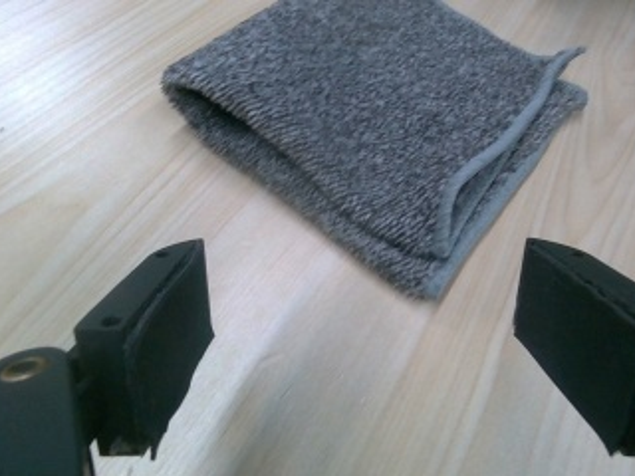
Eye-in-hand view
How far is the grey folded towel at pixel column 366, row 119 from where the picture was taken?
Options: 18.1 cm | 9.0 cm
18.1 cm
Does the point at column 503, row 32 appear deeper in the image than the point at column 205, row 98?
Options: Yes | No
Yes
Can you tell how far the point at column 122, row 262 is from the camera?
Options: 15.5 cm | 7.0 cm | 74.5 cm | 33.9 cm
15.5 cm
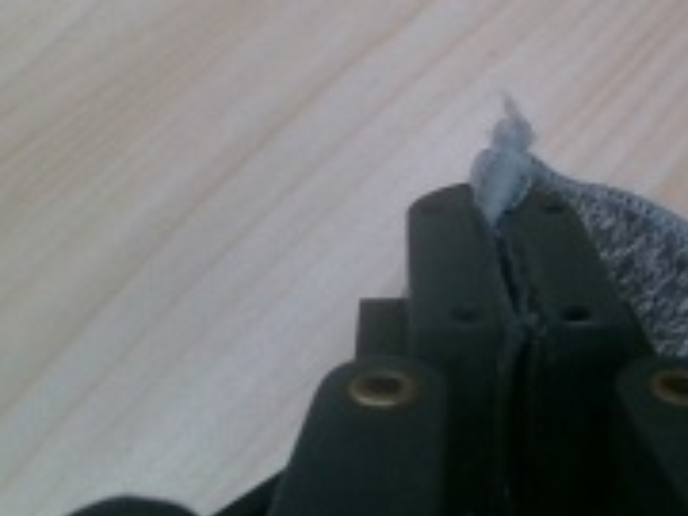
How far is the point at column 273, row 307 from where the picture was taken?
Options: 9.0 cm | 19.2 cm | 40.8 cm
19.2 cm
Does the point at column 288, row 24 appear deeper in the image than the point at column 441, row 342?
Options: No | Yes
Yes
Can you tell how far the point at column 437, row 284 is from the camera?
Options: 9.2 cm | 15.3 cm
9.2 cm
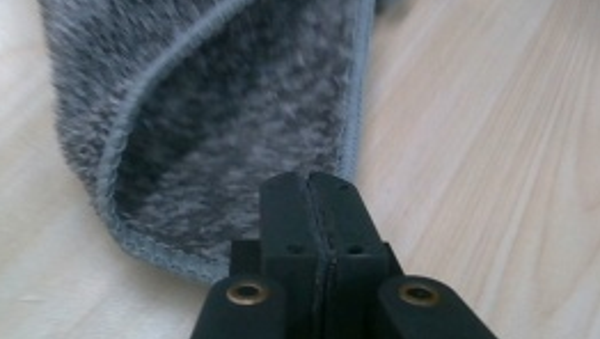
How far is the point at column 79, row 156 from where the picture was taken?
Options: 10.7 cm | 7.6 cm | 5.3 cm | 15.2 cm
10.7 cm
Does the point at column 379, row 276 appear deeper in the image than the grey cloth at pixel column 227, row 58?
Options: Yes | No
No
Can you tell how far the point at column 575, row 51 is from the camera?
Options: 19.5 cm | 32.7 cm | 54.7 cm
19.5 cm
